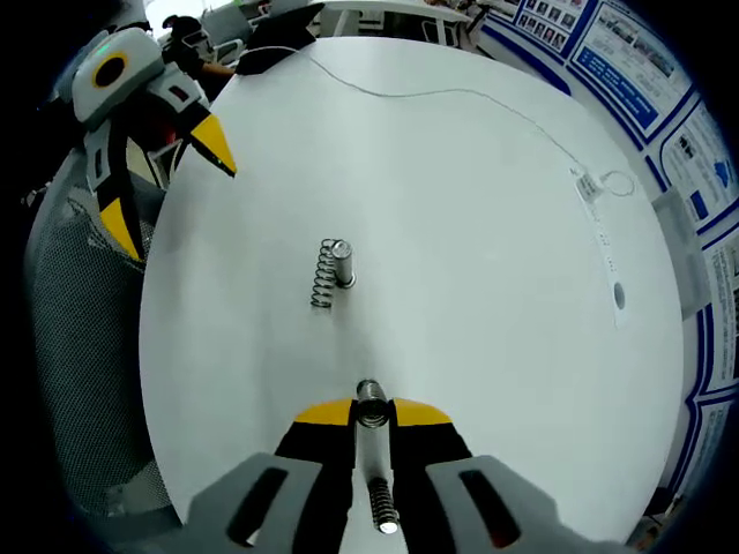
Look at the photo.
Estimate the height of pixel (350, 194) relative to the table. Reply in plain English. Its height is 0.000 m.
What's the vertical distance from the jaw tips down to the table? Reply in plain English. The drop is 0.044 m.
